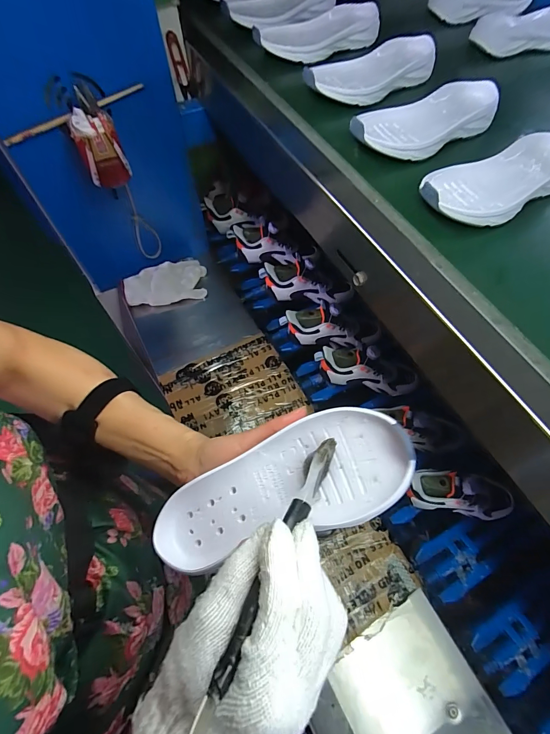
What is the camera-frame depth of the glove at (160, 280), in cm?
80.6
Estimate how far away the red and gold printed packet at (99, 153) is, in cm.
56.7
